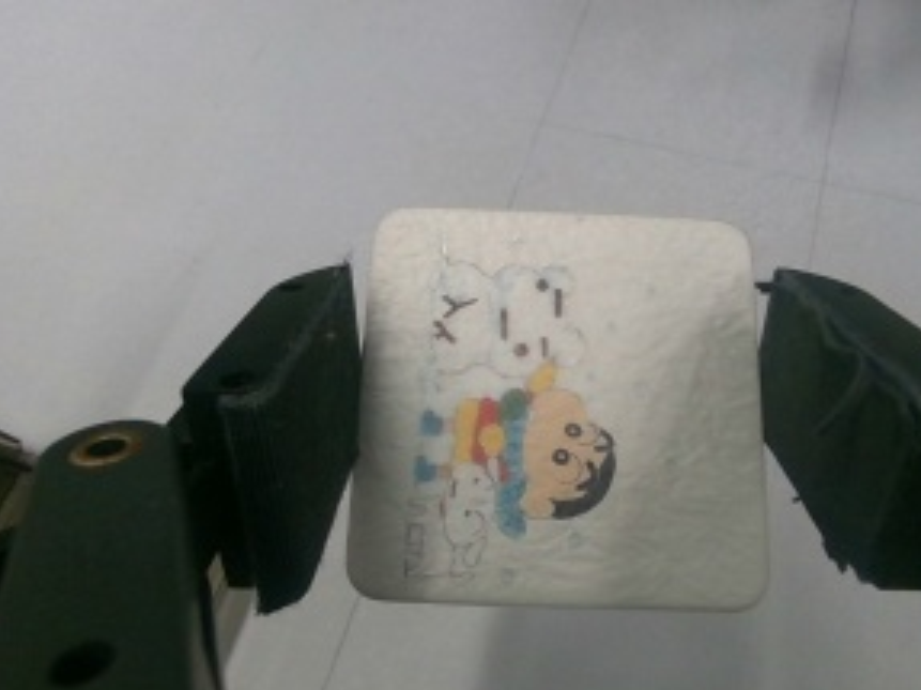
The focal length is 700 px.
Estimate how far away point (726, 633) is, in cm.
16.1
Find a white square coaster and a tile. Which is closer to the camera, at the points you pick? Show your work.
White square coaster: pixel (556, 473), depth ≈ 9.1 cm
Tile: pixel (704, 75), depth ≈ 23.7 cm
Compare the depths: 9.1 < 23.7
Answer: white square coaster
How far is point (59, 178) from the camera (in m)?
0.228
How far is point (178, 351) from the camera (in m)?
0.198
